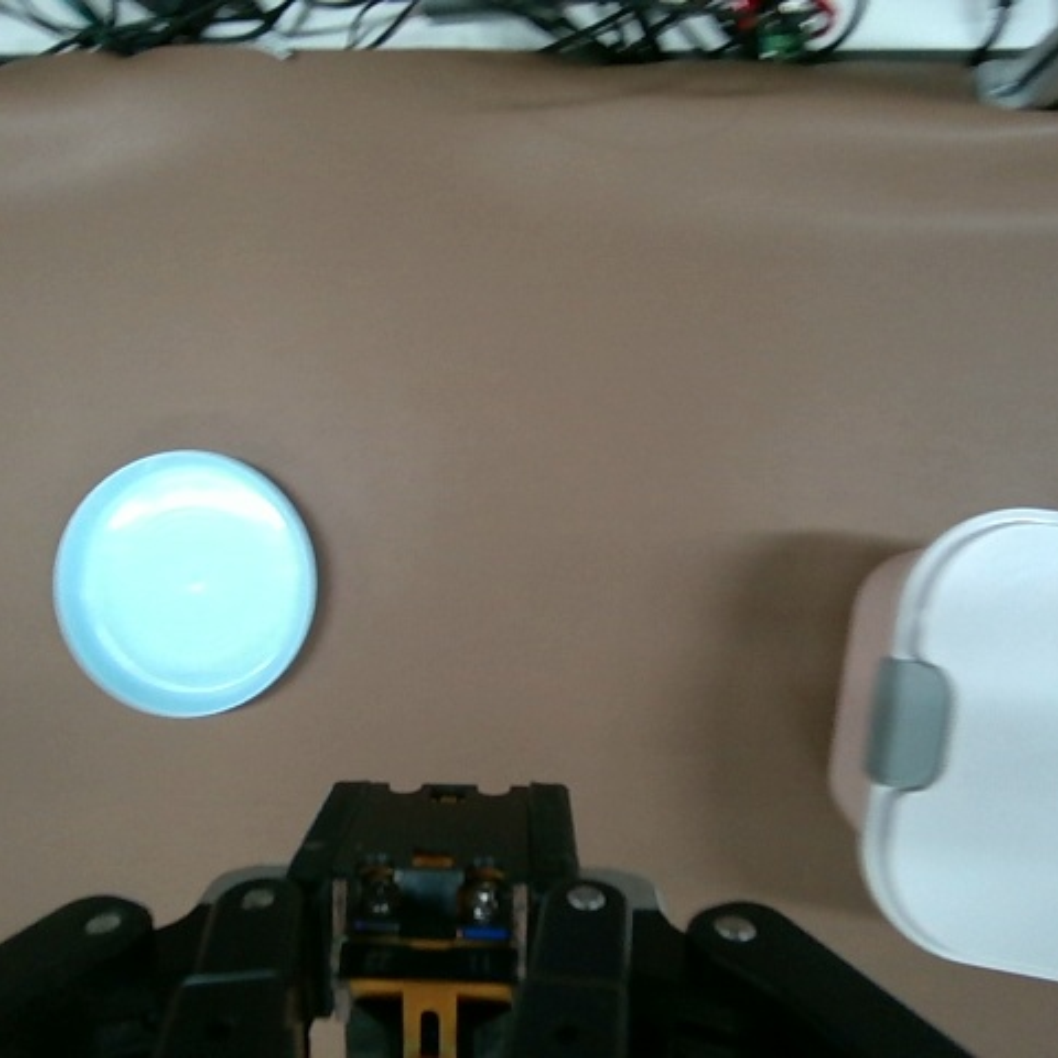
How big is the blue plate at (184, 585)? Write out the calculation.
Real span ≈ 18.8 cm
Edges: (185, 450), (185, 717)
Span in pixels = 717 - 450 = 267 px
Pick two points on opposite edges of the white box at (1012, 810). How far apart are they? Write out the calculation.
Real span ≈ 23.5 cm
Edges: (1012, 510), (1012, 973)
Span in pixels = 973 - 510 = 463 px
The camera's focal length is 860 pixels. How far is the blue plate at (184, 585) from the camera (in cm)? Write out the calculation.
Distance = focal length * real span / span in pixels = 860 * 18.8 / 267 = 60.6 cm
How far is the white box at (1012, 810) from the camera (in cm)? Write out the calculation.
Distance = focal length * real span / span in pixels = 860 * 23.5 / 463 = 43.7 cm
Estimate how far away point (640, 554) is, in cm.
59.4
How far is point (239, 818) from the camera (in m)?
0.612
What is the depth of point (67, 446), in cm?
61.9
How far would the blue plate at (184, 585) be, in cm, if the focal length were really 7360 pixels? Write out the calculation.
Distance = focal length * real span / span in pixels = 7360 * 18.8 / 267 = 518.2 cm
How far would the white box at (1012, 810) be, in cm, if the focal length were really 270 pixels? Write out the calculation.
Distance = focal length * real span / span in pixels = 270 * 23.5 / 463 = 13.7 cm
